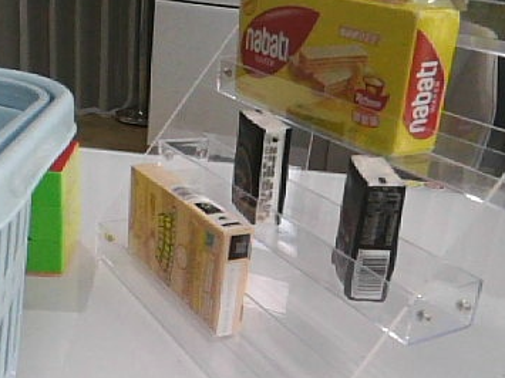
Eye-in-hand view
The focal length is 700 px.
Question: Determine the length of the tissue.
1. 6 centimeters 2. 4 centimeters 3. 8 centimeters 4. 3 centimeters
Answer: 3. 8 centimeters

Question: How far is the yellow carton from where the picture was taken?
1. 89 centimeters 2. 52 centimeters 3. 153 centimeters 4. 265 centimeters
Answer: 2. 52 centimeters

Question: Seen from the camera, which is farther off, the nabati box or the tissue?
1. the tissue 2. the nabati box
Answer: 2. the nabati box

